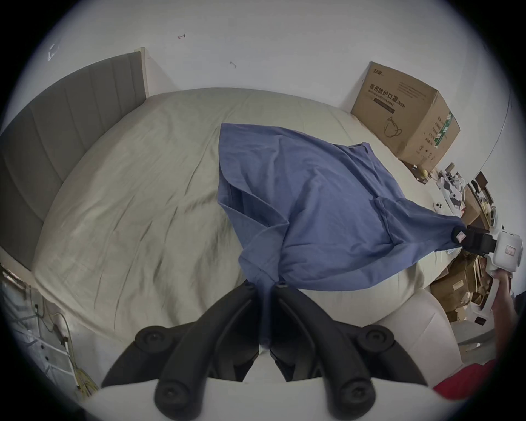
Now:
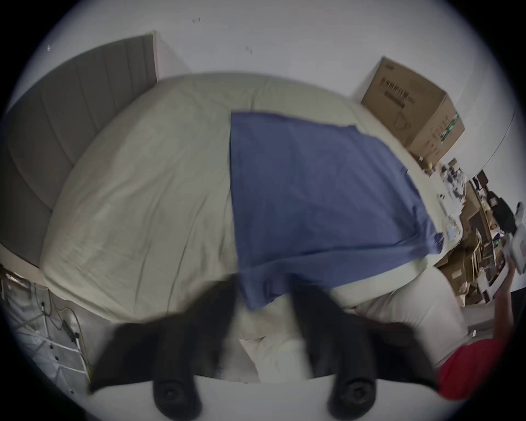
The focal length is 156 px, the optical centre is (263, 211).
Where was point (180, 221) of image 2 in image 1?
[131, 240]
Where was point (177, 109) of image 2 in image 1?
[154, 128]
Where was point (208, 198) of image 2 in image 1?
[156, 219]
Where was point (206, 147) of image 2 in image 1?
[166, 167]
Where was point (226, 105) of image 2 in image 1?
[199, 122]
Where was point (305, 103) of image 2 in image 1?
[283, 115]
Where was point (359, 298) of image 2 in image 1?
hidden
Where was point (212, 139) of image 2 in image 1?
[174, 159]
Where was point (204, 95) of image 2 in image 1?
[182, 112]
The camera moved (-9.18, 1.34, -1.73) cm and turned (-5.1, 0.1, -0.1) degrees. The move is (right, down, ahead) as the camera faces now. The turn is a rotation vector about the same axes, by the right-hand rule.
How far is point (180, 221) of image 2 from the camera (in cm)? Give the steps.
Match in image 1: (131, 240)
Lens distortion: too large to triangulate
Depth: about 21.1 cm
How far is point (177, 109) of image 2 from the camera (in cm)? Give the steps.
Match in image 1: (154, 128)
Lens distortion: too large to triangulate
Depth: about 38.0 cm
